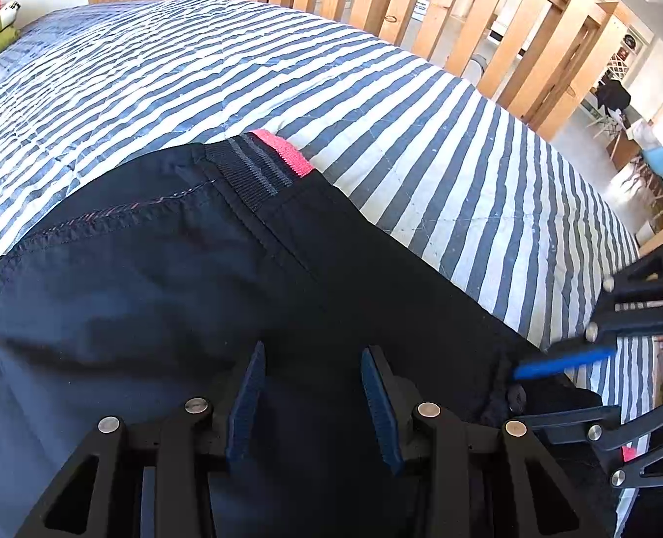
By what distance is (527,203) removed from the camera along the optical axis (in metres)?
0.208

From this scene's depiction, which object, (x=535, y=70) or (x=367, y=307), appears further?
(x=535, y=70)

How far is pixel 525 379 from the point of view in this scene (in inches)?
5.00

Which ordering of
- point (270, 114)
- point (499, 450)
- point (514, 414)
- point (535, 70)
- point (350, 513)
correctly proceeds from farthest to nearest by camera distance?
point (535, 70) → point (270, 114) → point (514, 414) → point (350, 513) → point (499, 450)

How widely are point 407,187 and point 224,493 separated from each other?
0.184m

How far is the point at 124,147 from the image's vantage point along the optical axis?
0.144 m

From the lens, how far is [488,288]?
0.156 meters

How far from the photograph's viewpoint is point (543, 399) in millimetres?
122

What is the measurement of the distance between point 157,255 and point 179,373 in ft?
0.166

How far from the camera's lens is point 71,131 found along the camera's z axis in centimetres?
14.0

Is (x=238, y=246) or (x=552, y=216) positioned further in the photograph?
(x=552, y=216)

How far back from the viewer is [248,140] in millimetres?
142

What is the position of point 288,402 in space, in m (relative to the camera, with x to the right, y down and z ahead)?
(-0.016, 0.050, 0.103)

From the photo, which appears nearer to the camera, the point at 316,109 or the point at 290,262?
the point at 290,262

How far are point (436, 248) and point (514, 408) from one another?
98 millimetres

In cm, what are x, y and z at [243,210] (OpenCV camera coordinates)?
(-3.9, -2.6, 12.8)

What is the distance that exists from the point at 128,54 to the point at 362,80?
249 millimetres

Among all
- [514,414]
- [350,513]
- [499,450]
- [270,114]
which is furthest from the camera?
[270,114]

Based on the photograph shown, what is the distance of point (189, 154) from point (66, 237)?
7.5cm

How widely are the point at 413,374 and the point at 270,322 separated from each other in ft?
0.210

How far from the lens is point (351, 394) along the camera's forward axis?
0.110 metres

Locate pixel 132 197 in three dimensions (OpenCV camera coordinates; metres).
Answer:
(-0.093, -0.034, 0.116)

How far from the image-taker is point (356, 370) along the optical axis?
0.376 ft
